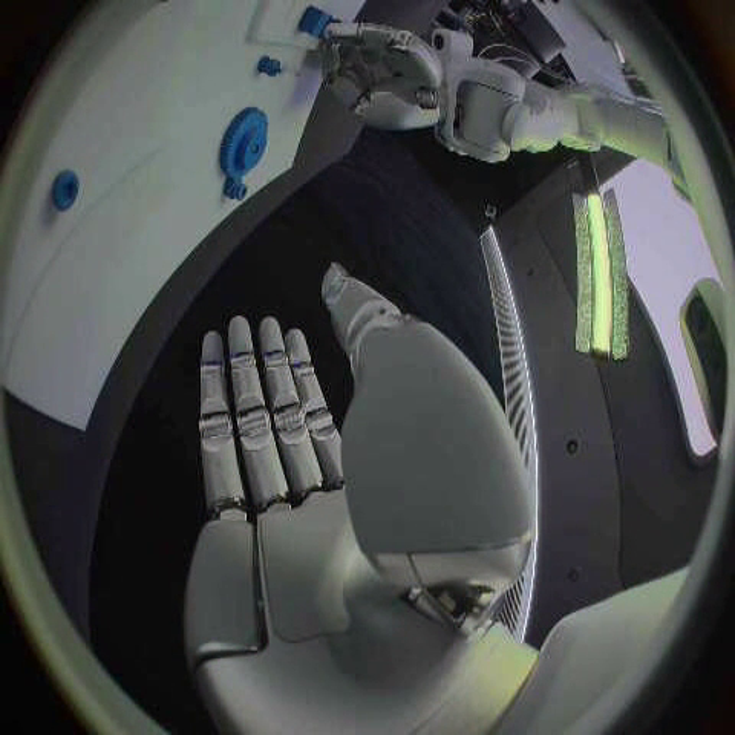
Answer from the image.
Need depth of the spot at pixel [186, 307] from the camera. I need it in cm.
20
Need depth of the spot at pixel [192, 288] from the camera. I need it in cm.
20
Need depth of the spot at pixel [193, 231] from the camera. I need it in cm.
14
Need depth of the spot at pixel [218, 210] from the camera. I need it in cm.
17
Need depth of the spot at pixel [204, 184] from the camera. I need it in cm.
12
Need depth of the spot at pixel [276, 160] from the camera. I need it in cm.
21
